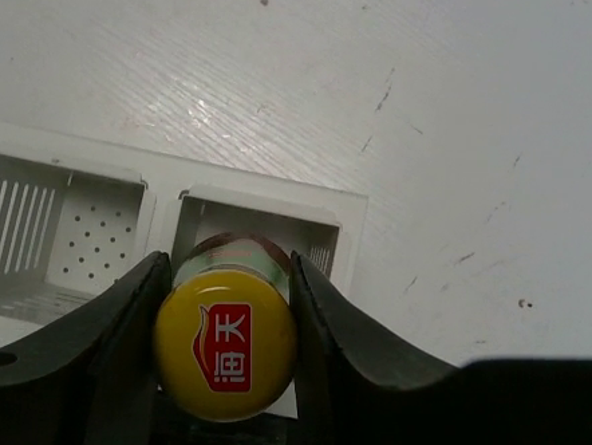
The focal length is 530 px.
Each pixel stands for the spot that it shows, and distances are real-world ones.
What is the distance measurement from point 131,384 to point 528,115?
0.37m

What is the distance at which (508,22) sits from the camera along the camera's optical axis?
39.2 cm

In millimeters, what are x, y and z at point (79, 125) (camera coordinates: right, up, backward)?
(-154, 69, -361)

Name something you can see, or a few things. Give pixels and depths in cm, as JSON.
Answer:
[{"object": "yellow-capped sauce bottle", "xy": [225, 357], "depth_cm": 11.4}]

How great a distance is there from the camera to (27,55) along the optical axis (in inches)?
14.11

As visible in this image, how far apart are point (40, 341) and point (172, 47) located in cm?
32.5

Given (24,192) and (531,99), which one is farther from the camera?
(531,99)

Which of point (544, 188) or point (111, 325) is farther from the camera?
point (544, 188)

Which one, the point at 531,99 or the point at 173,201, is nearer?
the point at 173,201

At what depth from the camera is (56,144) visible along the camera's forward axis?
0.23 meters

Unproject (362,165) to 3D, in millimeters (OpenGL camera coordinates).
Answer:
(47, 41, -380)

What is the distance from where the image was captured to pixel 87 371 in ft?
0.24

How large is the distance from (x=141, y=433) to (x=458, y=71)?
1.162 feet

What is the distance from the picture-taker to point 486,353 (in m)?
0.39

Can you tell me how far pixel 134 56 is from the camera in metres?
0.37

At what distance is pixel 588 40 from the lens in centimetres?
39.8

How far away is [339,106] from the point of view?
0.38 m

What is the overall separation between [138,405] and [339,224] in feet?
0.51
